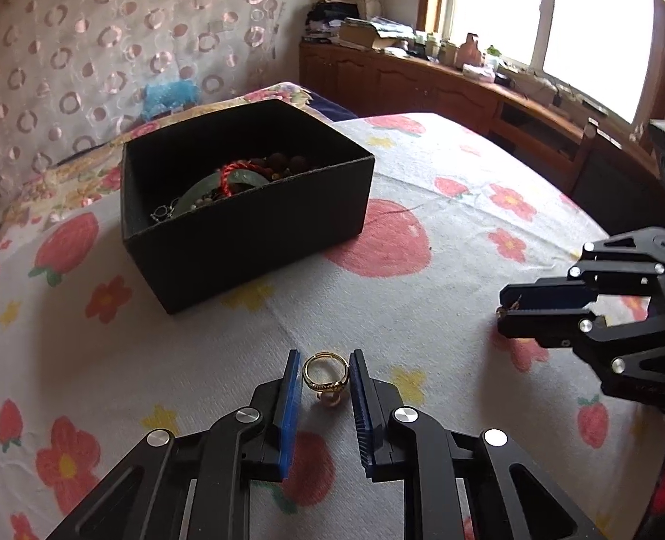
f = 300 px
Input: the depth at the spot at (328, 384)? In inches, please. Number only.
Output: 4.6
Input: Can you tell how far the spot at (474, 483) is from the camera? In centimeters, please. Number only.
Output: 5.8
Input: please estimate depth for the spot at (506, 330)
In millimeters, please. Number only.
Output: 134
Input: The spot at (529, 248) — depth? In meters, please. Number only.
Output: 0.198
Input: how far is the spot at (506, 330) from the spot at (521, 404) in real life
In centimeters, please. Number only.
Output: 4.1
